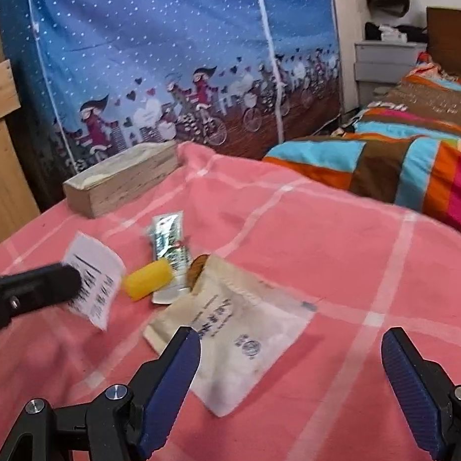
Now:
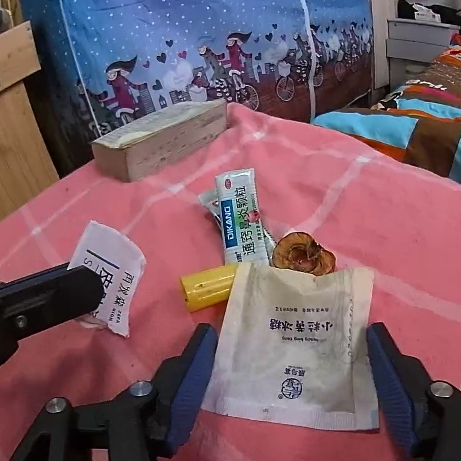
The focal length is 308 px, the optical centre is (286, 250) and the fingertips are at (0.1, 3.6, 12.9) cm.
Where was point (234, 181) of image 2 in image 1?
[167, 219]
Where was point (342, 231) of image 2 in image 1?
[252, 251]
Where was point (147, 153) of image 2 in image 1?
[107, 193]
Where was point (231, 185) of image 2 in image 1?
[164, 222]
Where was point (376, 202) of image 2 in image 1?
[288, 225]
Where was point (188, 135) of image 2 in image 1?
[143, 175]
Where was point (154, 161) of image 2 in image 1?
[113, 200]
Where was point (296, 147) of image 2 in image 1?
[232, 181]
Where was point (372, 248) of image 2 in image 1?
[274, 265]
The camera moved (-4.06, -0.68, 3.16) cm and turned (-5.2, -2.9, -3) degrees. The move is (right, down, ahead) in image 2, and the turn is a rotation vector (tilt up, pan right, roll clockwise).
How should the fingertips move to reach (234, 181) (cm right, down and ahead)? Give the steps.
Same point in image 1: (167, 219)
Lens distortion: too large to triangulate
Estimated depth ≈ 16.6 cm
Right of the camera = (x - centre x) * depth / focal length = (234 - 286) * 16.6 / 308 = -2.8 cm
Down from the camera = (y - centre y) * depth / focal length = (181 - 250) * 16.6 / 308 = -3.7 cm
From the fingertips = (right, down, depth) - fingertips = (-2.8, -3.7, 16.6) - (0.1, 3.6, 12.9) = (-2.9, -7.3, 3.7) cm
If I closed now, would that point be between the fingertips? no
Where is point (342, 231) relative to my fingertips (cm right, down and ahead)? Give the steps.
Same point in image 1: (252, 251)
Lens distortion: small
Without the rotation = (252, 251) rotated by (5.2, 2.9, 3) degrees = (268, 222)
Parallax in x = 268 - 342 = -74 px
Pixels from centre = 268 - 286 = -18 px
Depth = (focal length * move right - pixels from centre * move ahead) / parallax = (308 * (-4.06) - (-18) * 3.16) / (-74) = (-1250.48 - (-56.88)) / (-74) = -1193.6 / (-74) = 16.1 cm
Right of the camera = (x - centre x) * depth / focal length = (342 - 286) * 16.1 / 308 = 2.9 cm
Down from the camera = (y - centre y) * depth / focal length = (231 - 250) * 16.1 / 308 = -1.0 cm
From the fingertips = (right, down, depth) - fingertips = (2.9, -1.0, 16.1) - (0.1, 3.6, 12.9) = (2.8, -4.6, 3.2) cm
If I closed now, would that point be between the fingertips? no
